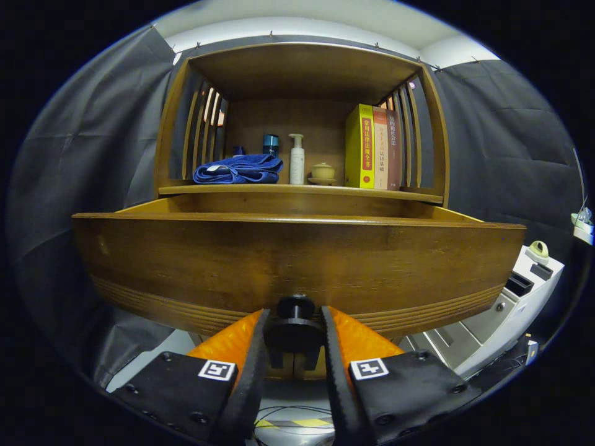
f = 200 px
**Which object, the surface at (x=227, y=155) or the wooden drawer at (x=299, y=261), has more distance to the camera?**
The surface at (x=227, y=155)

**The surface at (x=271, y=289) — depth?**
15.4 cm

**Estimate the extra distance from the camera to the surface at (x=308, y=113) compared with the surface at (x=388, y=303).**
51.3 cm

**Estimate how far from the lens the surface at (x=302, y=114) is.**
67.5 cm

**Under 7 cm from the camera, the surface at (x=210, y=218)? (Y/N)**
N

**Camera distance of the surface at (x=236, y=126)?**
69.2 cm

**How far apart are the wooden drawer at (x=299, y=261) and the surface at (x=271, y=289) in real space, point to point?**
3.7 cm

